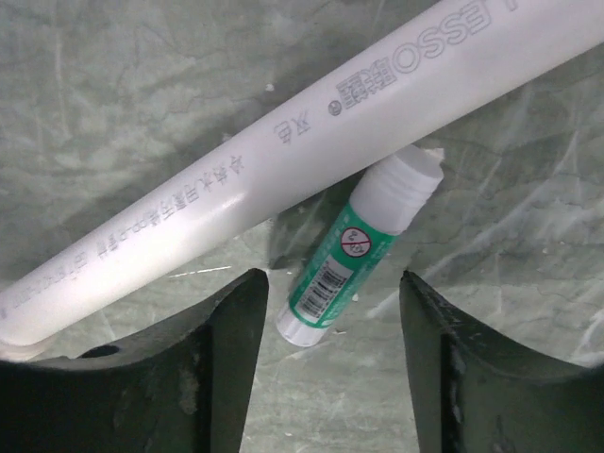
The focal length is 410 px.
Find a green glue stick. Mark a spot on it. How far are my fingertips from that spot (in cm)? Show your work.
Where the fingertips would meet: pixel (332, 277), depth ≈ 14.9 cm
Green glue stick: pixel (395, 188), depth ≈ 11.4 cm
Forward = object depth − fingertip depth = 11.4 − 14.9 = -3.5 cm
Right of the fingertips ≈ 1.9 cm
Down from the fingertips ≈ -2.9 cm
Straight-line distance = √(forward² + right² + down²) = √((-3.5)² + 1.9² + (-2.9)²) = 4.9 cm
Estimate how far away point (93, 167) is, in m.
0.145
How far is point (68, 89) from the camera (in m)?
0.131
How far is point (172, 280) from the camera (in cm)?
16.9
